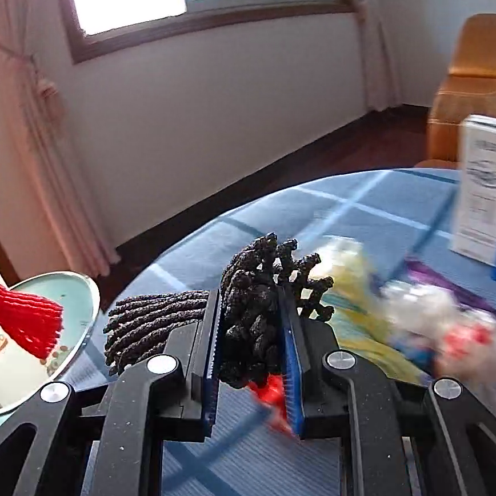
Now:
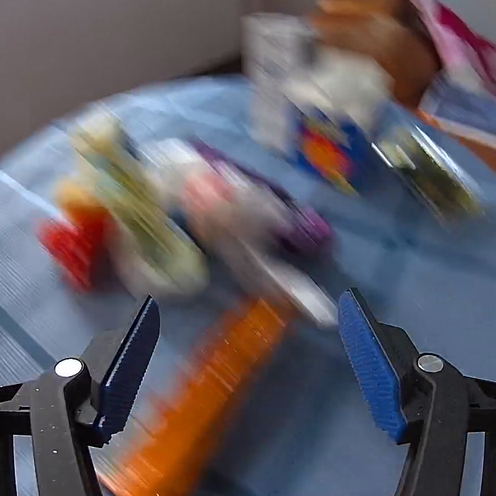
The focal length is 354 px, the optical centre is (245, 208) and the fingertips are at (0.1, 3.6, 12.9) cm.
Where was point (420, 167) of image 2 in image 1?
out of view
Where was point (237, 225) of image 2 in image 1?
[490, 371]
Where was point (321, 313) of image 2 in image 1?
out of view
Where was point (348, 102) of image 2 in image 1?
out of view
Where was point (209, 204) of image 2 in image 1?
[465, 352]
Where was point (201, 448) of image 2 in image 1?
out of view
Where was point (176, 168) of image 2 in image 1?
[421, 306]
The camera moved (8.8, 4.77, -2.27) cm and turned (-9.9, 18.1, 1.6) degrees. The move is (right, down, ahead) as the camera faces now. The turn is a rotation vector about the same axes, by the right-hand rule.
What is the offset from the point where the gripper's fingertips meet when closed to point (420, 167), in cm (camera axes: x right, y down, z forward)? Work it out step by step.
Match in image 1: out of view, so can't triangulate
Estimated depth ≈ 31.5 cm
Right of the camera ≈ 17.2 cm
Down from the camera ≈ -4.1 cm
Offset = (right, down, depth) - fingertips = (17.2, -4.1, 31.5) - (0.1, 3.6, 12.9) = (17.1, -7.7, 18.6) cm
Between the fingers? no
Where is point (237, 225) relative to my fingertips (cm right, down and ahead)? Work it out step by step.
Match in image 1: (490, 371)
Lens distortion: too large to triangulate
Estimated depth ≈ 21.4 cm
Right of the camera = (x - centre x) * depth / focal length = (237 - 245) * 21.4 / 354 = -0.5 cm
Down from the camera = (y - centre y) * depth / focal length = (225 - 208) * 21.4 / 354 = 1.0 cm
Offset = (right, down, depth) - fingertips = (-0.5, 1.0, 21.4) - (0.1, 3.6, 12.9) = (-0.6, -2.6, 8.5) cm
Between the fingers? no
